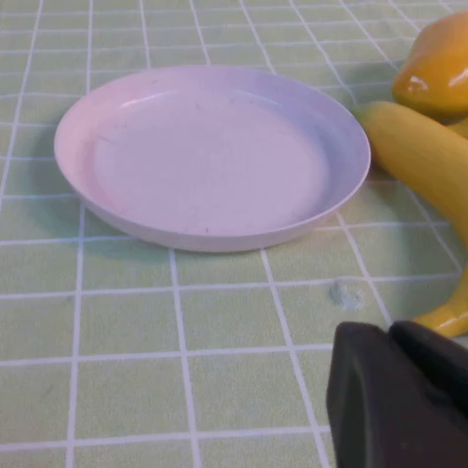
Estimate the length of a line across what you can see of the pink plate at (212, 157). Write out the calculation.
Actual span ≈ 18.1 cm
Edge pixels: (56, 158), (370, 158)
Span in the image = 370 - 56 = 314 px
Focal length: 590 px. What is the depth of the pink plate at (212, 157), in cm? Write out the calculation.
Distance from the camera = focal length * actual span / span in the image = 590 * 18.1 / 314 = 34.0 cm
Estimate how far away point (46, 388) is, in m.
0.248
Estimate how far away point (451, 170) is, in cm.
31.3
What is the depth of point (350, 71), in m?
0.461
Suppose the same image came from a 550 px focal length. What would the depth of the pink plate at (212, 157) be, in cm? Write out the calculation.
Distance from the camera = focal length * actual span / span in the image = 550 * 18.1 / 314 = 31.7 cm
